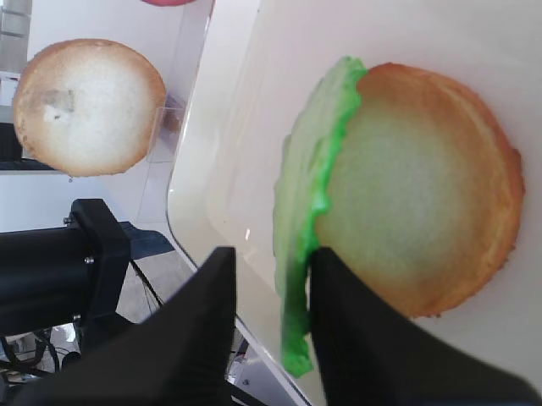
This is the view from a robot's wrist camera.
Work out how far the surface at 313,26 is from the camera's viewpoint. Give it in inches. Digits only.
8.2
Work out how far the surface at 157,143 is from the camera's viewpoint. Give it in inches. Digits only.
11.6
Work out how far the surface at 98,53 is from the camera's viewpoint. Give it in inches. Digits only.
10.3
Work out how far the surface at 28,269 is from the camera's viewpoint. Give it in inches. Digits only.
15.0
Work out how far the surface at 508,330 is from the camera's viewpoint. Give it in inches. Digits only.
5.8
Work out how far the surface at 206,370 is from the camera's viewpoint. Give it in inches. Digits only.
3.1
What distance is there between the surface at 450,376 and the surface at 157,143 in inches? Digits only.
10.5
what is distance of the surface at 450,376 to the camera
Give it in inches. Digits only.
2.3
